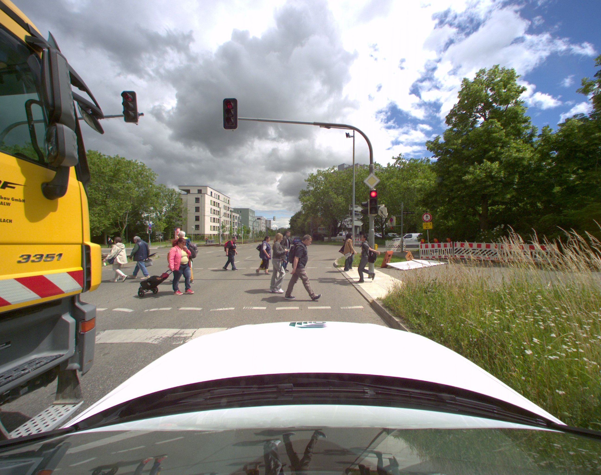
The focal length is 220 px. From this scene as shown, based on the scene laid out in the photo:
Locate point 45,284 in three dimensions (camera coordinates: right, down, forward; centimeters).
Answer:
(-174, 32, 151)

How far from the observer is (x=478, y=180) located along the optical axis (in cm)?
1223

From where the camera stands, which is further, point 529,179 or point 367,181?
point 529,179

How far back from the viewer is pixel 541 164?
14.7 meters

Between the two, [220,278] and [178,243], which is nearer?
[178,243]

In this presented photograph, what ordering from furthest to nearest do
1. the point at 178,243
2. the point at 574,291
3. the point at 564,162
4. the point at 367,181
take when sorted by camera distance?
the point at 564,162, the point at 367,181, the point at 178,243, the point at 574,291

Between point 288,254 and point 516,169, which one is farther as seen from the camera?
point 516,169

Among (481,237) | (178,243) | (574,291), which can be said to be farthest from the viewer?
(481,237)

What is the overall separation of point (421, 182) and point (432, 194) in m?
3.55

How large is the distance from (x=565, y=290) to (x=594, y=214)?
11759mm

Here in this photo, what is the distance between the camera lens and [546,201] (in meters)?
12.4

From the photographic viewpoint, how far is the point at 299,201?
45.7 m

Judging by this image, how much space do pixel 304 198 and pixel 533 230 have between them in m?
32.2

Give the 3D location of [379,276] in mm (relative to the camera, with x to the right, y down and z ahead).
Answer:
(2424, 1286, 7293)

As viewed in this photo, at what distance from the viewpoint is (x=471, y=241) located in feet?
52.6

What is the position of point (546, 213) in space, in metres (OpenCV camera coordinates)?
(13.40, -1.26, 12.45)

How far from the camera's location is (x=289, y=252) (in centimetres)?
552

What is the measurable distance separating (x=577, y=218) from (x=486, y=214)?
18.2 feet

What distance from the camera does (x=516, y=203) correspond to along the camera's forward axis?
14.7 meters

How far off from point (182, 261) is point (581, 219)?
64.3 ft

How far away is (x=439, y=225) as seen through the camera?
18692 mm

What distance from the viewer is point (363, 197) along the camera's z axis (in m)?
46.4

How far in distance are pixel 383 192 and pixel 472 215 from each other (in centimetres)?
1578
